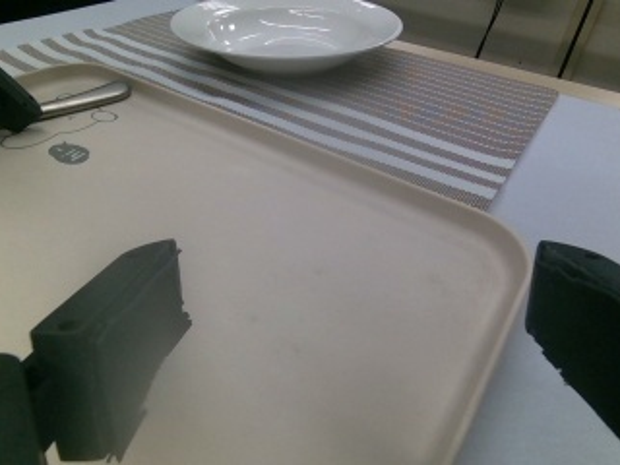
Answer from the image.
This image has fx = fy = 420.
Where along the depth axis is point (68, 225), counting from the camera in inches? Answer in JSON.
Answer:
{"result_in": 8.4}
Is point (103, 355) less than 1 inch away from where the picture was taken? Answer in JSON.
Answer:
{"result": false}
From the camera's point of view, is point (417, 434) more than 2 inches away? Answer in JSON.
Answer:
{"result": true}
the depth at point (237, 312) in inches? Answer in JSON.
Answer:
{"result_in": 6.9}
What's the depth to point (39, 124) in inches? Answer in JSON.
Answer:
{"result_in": 11.4}
